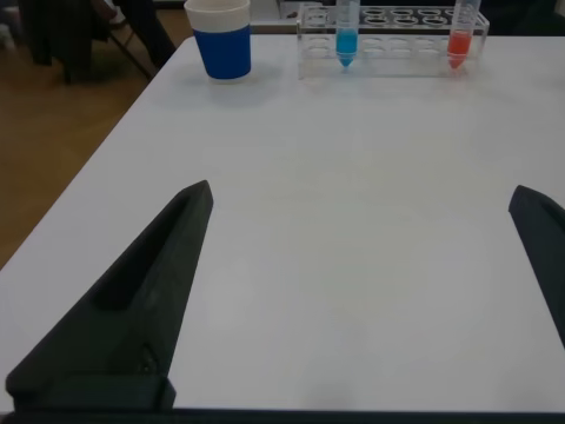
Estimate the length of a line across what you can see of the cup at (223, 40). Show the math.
Physical size ≈ 6.3 cm
Edge pixels: (197, 40), (250, 40)
Size in the image = 250 − 197 = 53 px
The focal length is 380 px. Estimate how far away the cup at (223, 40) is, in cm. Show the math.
Depth = focal length × physical size / size in the image = 380 × 6.3 / 53 = 45.2 cm
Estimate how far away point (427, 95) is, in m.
0.474
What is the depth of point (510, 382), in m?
0.219
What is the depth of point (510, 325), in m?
0.245
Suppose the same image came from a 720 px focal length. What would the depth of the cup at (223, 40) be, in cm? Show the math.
Depth = focal length × physical size / size in the image = 720 × 6.3 / 53 = 85.6 cm
